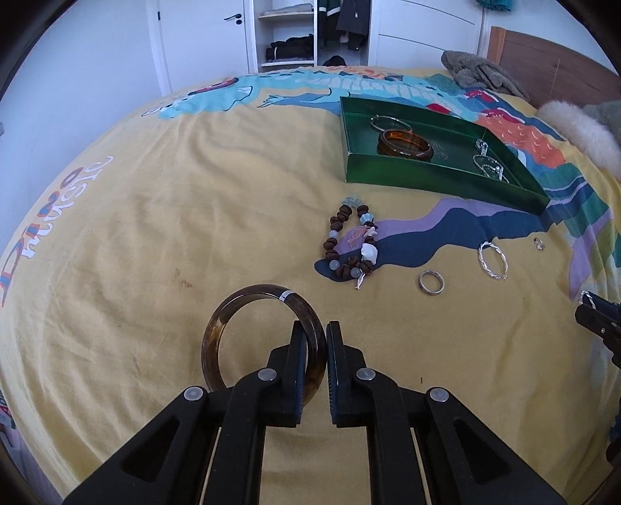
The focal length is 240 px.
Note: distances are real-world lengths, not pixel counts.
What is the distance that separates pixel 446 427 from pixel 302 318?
0.08 m

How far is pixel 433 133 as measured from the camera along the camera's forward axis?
33.1cm

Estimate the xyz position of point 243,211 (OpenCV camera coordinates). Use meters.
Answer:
(-0.068, -0.050, 0.212)

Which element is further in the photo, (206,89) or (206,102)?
(206,89)

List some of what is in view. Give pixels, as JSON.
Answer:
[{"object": "plain ring", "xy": [430, 281]}, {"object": "dark brown bangle", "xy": [247, 298]}, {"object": "beaded bracelet", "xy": [351, 242]}]

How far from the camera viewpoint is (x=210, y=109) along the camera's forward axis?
39.7 cm

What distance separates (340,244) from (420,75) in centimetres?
111.7

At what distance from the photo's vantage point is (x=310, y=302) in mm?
165

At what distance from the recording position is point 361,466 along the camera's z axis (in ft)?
0.33

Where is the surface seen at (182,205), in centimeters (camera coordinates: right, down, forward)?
(-13.8, -6.1, 21.5)

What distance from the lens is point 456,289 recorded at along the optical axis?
0.16 metres

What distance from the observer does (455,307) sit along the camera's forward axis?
156 millimetres

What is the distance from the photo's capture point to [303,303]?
0.12 meters

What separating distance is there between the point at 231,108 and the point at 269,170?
10.96 inches

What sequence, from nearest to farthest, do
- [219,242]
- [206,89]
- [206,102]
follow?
[219,242] → [206,102] → [206,89]

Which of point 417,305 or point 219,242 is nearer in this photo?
point 417,305

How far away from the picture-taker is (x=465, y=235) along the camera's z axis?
192mm

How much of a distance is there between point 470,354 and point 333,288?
0.368 ft
